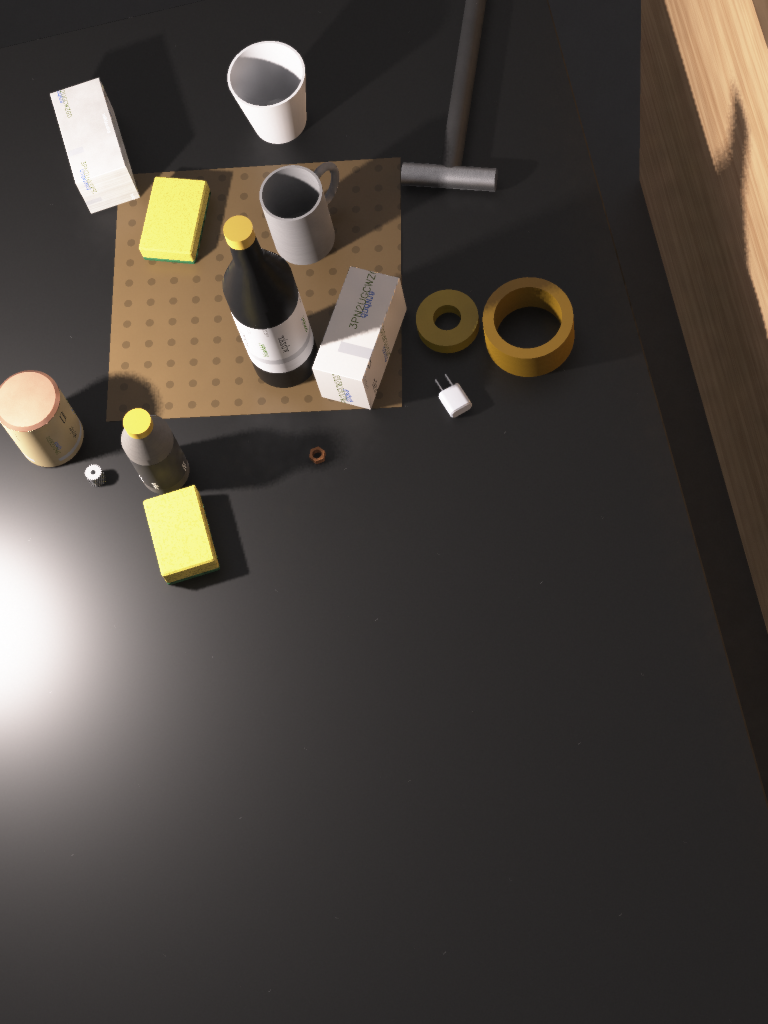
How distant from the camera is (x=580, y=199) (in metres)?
2.303

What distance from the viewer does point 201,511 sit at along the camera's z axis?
7.157 ft

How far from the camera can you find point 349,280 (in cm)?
221.1

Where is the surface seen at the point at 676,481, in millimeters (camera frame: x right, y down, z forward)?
(319, -33, 2164)

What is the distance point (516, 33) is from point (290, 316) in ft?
1.729

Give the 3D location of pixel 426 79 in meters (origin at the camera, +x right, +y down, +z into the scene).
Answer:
(0.051, -0.520, 2.386)

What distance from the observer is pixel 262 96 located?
7.819ft

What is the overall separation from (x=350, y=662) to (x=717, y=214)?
753 mm

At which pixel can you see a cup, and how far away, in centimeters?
(270,85), 237.4 centimeters

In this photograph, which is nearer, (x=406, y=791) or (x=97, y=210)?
(x=406, y=791)

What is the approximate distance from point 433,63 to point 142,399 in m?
0.545

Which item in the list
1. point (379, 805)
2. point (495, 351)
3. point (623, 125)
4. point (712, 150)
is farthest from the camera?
point (623, 125)

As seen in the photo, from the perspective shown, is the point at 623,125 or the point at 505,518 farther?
the point at 623,125

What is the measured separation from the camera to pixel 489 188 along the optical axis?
2305 millimetres

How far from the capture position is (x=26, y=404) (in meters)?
2.166

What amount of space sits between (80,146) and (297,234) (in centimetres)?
29.1

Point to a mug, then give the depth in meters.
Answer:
[297,200], 2.309 meters

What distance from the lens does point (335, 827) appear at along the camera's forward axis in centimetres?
206.9

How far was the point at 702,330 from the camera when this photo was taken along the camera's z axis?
278.2cm
